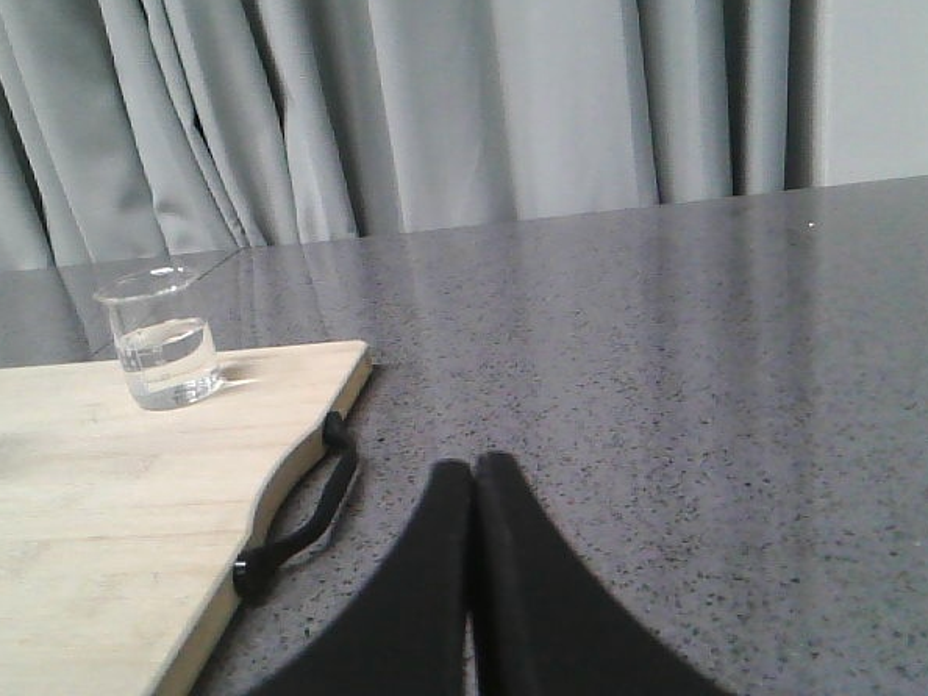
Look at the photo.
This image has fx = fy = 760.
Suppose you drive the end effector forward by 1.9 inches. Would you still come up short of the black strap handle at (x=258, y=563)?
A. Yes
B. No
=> A
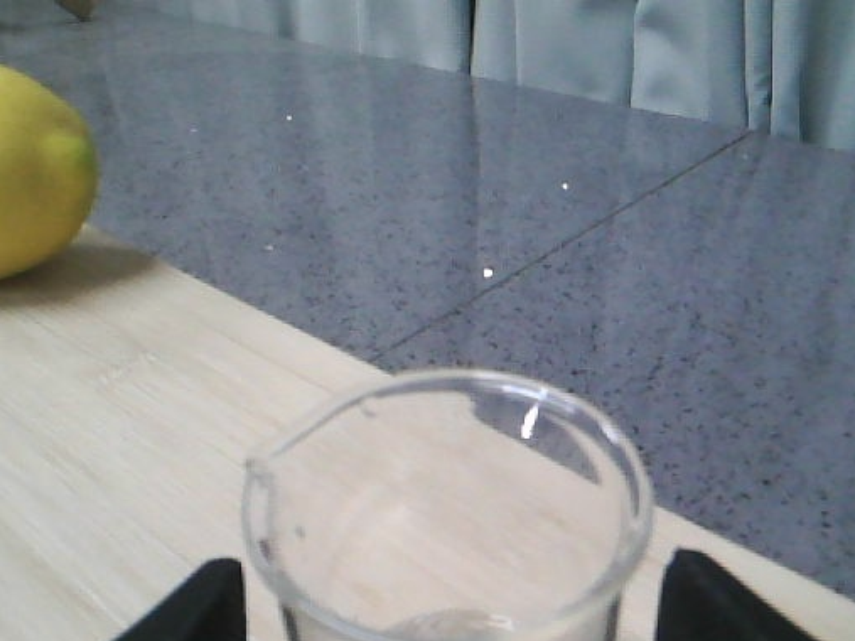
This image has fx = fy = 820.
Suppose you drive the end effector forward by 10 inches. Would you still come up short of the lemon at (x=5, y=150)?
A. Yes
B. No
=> B
